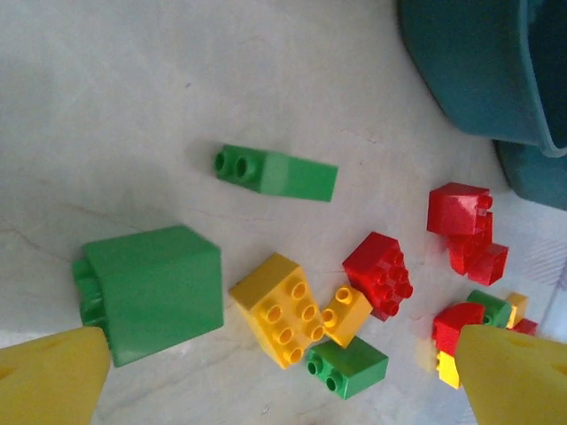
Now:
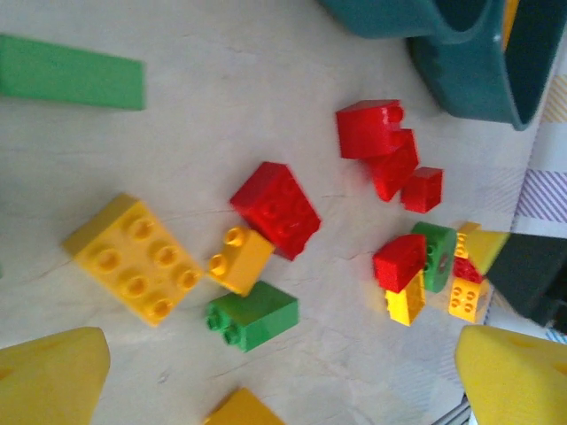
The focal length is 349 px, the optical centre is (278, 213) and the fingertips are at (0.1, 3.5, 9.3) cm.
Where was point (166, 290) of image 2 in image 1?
[298, 339]
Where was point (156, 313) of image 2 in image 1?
[290, 359]
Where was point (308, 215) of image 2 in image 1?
[406, 283]
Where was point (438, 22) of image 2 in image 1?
[547, 144]
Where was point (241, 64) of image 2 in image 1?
[373, 152]
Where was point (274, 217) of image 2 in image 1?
[382, 283]
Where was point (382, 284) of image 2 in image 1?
[438, 345]
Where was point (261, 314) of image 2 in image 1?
[361, 368]
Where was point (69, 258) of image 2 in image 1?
[231, 302]
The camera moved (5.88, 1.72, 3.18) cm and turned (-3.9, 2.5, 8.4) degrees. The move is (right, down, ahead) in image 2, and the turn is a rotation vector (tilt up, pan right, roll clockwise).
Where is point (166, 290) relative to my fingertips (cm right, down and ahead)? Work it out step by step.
Same point in image 1: (298, 339)
Lens distortion: small
With the camera's turn undone = (298, 339) rotated by (3.9, -2.5, -8.4) degrees = (299, 310)
Parallax in x = 299 - 166 = 133 px
Pixels from centre = 299 - 278 = 21 px
Depth = (focal length * move right - pixels from centre * move ahead) / parallax = (349 * 5.88 - 21 * 3.18) / 133 = (2052.12 - 66.78) / 133 = 1985.34 / 133 = 14.9 cm
Right of the camera = (x - centre x) * depth / focal length = (166 - 278) * 14.9 / 349 = -4.8 cm
Down from the camera = (y - centre y) * depth / focal length = (290 - 213) * 14.9 / 349 = 3.3 cm
From the fingertips = (right, down, depth) - fingertips = (-4.8, 3.3, 14.9) - (0.1, 3.5, 9.3) = (-4.9, -0.2, 5.6) cm
Would the fingertips close on that exact spot? no
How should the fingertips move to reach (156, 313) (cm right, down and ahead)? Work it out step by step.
Same point in image 1: (290, 359)
Lens distortion: small
With the camera's turn undone = (290, 359) rotated by (3.9, -2.5, -8.4) degrees = (294, 330)
Parallax in x = 294 - 156 = 138 px
Pixels from centre = 294 - 278 = 16 px
Depth = (focal length * move right - pixels from centre * move ahead) / parallax = (349 * 5.88 - 16 * 3.18) / 138 = (2052.12 - 50.88) / 138 = 2001.24 / 138 = 14.5 cm
Right of the camera = (x - centre x) * depth / focal length = (156 - 278) * 14.5 / 349 = -5.1 cm
Down from the camera = (y - centre y) * depth / focal length = (313 - 213) * 14.5 / 349 = 4.2 cm
From the fingertips = (right, down, depth) - fingertips = (-5.1, 4.2, 14.5) - (0.1, 3.5, 9.3) = (-5.2, 0.7, 5.2) cm
Would the fingertips close on that exact spot? no
